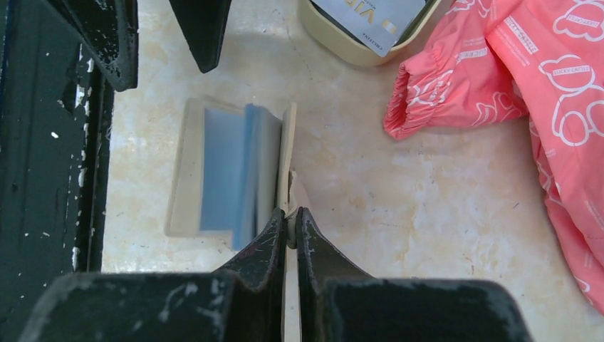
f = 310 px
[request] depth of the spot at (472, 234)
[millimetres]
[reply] 280
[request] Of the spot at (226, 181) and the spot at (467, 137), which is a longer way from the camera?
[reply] spot at (467, 137)
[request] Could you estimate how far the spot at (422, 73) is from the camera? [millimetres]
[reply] 204
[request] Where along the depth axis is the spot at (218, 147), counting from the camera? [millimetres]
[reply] 234
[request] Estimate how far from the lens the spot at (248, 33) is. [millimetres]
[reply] 262
